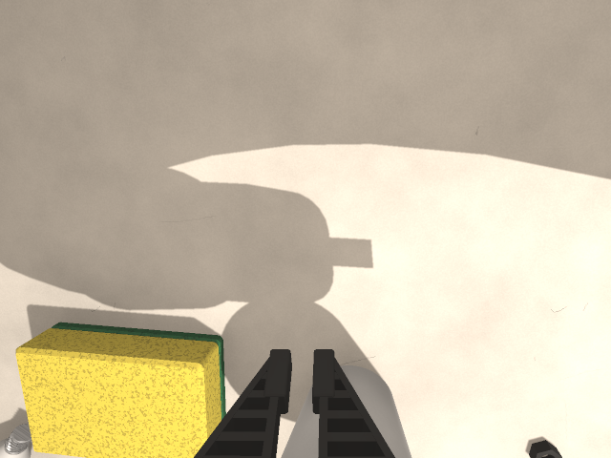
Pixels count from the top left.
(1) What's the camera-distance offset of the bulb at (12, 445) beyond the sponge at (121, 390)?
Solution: about 1.4 inches
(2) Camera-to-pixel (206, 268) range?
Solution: about 7.9 inches
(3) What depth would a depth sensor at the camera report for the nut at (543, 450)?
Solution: about 7.5 inches
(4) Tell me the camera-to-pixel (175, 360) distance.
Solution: about 7.3 inches
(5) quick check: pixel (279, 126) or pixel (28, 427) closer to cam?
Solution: pixel (279, 126)
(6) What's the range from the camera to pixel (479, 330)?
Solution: about 7.3 inches
